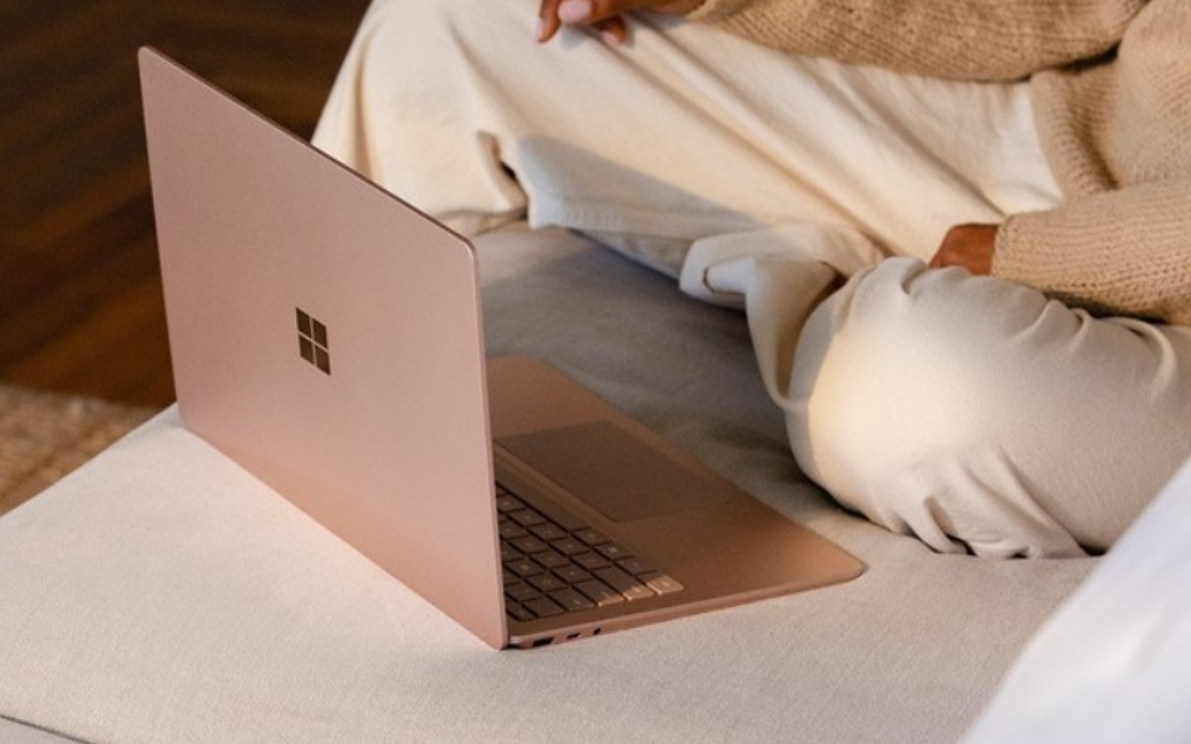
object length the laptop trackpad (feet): 0.4
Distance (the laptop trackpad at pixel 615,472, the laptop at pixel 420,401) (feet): 0.7
